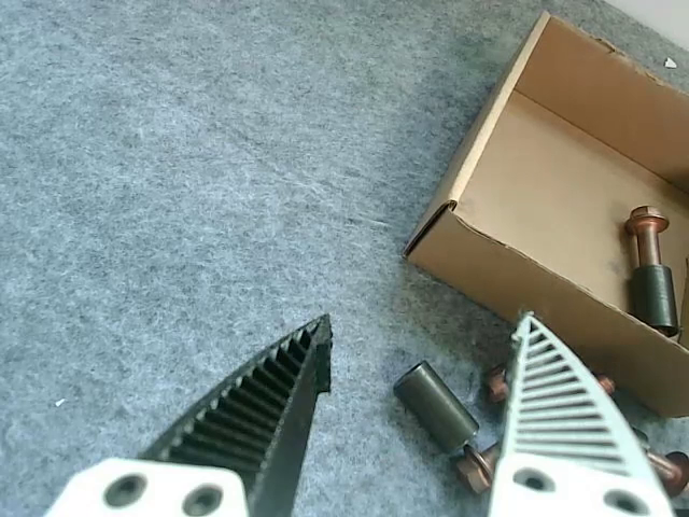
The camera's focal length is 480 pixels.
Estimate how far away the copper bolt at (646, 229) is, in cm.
26.7
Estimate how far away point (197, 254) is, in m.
0.208
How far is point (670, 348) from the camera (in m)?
0.189
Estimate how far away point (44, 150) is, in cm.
21.2
